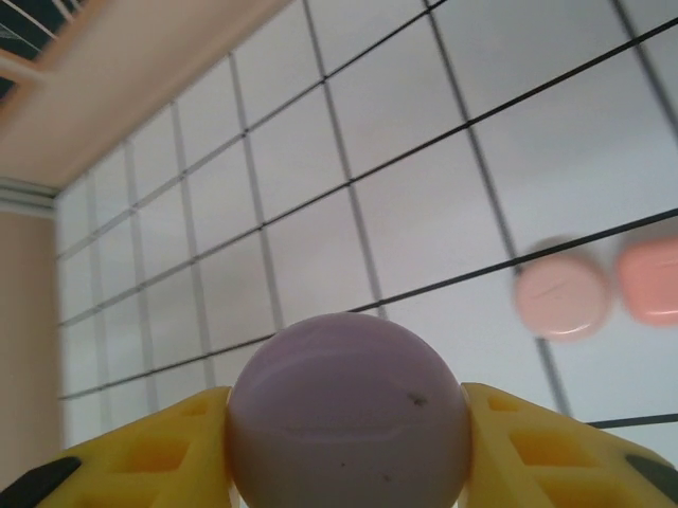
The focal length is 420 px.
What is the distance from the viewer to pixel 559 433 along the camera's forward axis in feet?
0.229

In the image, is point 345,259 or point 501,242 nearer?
point 501,242

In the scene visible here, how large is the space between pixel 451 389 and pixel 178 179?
45.0 cm

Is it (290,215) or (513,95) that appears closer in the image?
(513,95)

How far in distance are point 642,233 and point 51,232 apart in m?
0.778

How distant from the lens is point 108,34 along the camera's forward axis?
1.404 feet

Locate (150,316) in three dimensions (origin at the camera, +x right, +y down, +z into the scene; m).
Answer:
(-0.213, 0.066, 0.472)

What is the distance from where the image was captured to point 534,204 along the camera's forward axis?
258 mm

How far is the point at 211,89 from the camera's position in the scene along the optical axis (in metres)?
0.449

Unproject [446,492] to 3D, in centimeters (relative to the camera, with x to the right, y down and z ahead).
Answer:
(2.0, 4.4, 7.7)

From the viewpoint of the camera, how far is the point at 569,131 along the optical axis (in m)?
0.251

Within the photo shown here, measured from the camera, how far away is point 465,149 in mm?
286

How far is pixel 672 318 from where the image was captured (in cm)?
20.3

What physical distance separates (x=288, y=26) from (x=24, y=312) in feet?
1.826

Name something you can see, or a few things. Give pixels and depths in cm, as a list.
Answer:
- lilac case (349, 406): 7.9 cm
- pink cases (561, 295): 22.7 cm

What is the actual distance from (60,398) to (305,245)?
18.29 inches

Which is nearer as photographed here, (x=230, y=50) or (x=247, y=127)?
(x=247, y=127)

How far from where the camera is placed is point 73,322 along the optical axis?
0.572 m
